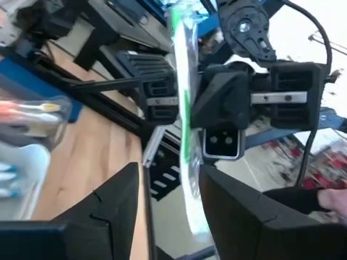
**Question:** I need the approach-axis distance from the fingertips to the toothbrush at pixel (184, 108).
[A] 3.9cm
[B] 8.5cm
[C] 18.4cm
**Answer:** B

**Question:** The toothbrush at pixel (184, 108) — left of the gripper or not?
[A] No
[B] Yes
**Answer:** A

